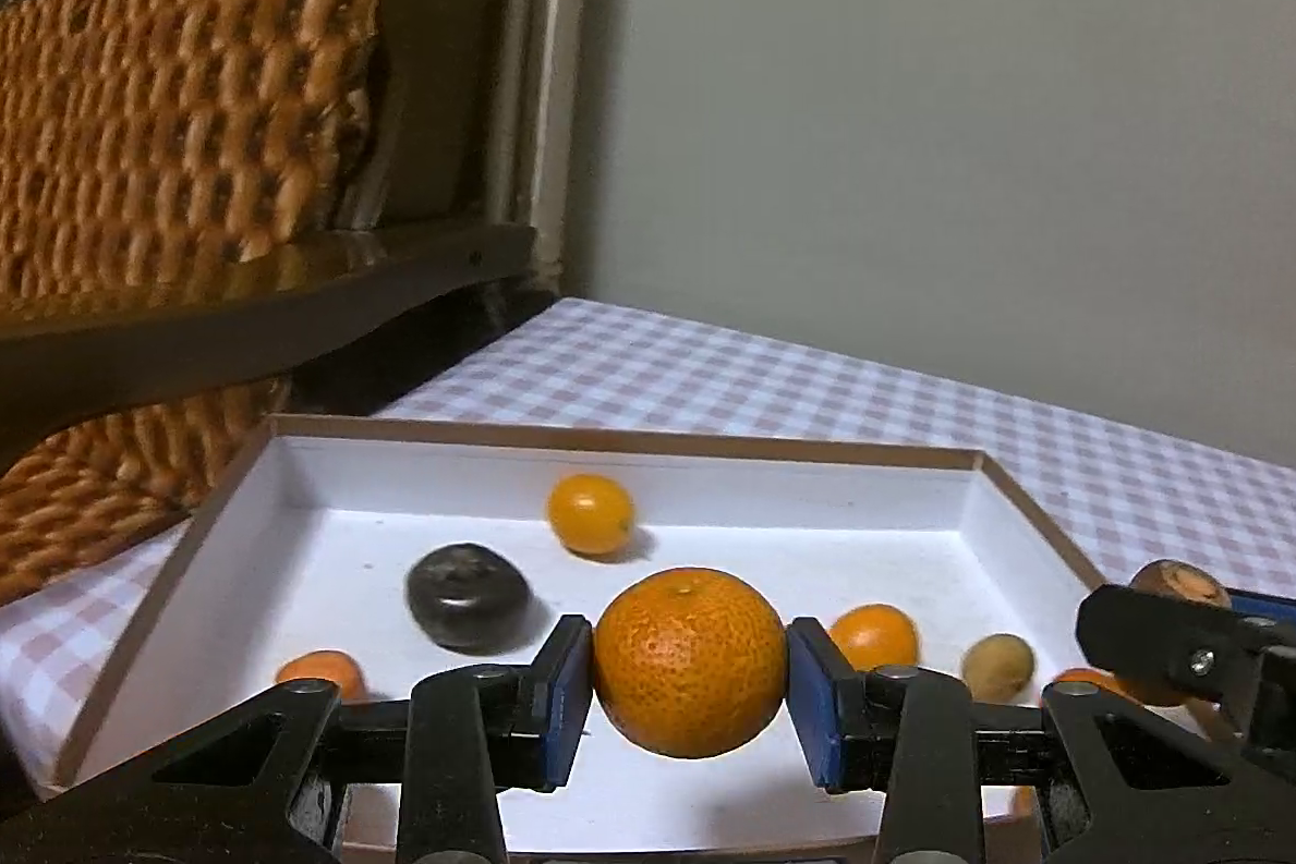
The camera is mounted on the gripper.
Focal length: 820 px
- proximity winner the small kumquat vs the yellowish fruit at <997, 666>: the yellowish fruit
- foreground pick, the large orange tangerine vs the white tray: the large orange tangerine
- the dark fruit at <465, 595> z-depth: 26.1 cm
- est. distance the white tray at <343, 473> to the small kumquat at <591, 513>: 11.2 cm
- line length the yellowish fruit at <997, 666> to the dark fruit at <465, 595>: 18.4 cm
